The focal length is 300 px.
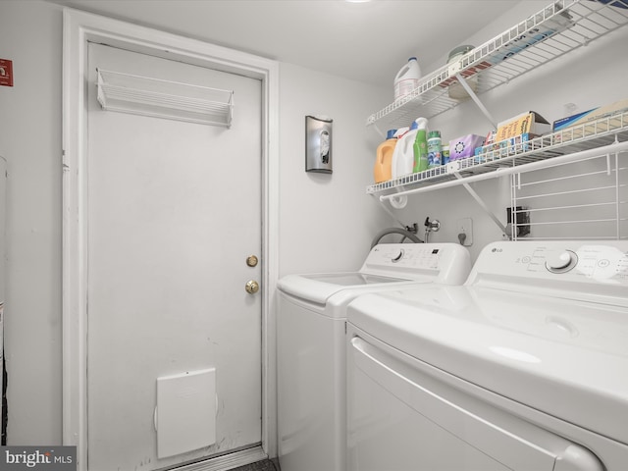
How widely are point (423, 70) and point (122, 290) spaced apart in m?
2.28

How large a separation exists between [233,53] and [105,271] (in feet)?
4.64

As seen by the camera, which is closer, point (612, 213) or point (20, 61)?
point (612, 213)

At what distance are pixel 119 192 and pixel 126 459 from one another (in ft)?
4.68

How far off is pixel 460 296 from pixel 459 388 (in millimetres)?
494

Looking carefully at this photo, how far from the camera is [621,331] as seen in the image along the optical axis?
610 mm

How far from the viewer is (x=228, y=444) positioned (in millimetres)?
1813

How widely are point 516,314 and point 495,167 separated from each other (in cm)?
87

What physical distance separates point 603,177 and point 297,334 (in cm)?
139

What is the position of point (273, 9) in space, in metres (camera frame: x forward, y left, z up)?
(1.48, 0.20, 1.11)

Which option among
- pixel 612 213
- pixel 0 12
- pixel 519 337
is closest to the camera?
pixel 519 337

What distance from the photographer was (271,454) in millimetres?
1823

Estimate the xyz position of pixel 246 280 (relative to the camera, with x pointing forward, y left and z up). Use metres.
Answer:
(1.89, 0.42, -0.28)

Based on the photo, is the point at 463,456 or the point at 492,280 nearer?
the point at 463,456

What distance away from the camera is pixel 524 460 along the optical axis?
1.62 feet

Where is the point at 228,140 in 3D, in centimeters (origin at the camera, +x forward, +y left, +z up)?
(186, 53, 58)

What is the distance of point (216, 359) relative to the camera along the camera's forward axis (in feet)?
5.91

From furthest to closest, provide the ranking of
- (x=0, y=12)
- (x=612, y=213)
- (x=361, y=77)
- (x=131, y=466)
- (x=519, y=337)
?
(x=361, y=77), (x=131, y=466), (x=0, y=12), (x=612, y=213), (x=519, y=337)

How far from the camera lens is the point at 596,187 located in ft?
3.81

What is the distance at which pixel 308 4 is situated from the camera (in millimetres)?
1446

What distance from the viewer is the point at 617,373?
430 mm

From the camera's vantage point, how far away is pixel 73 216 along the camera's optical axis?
1442 mm

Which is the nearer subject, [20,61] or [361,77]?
[20,61]
